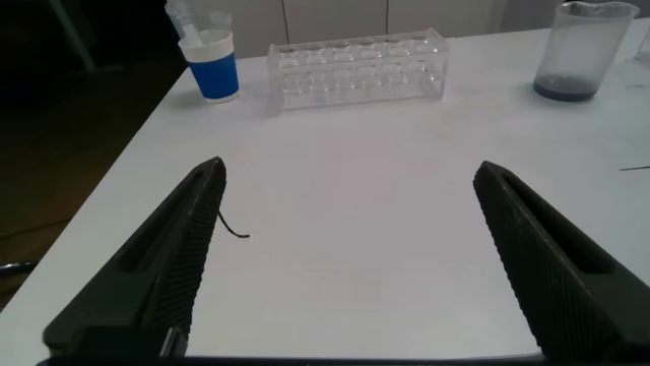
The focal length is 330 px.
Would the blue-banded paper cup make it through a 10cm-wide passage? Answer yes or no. yes
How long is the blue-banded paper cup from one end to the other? 9.9cm
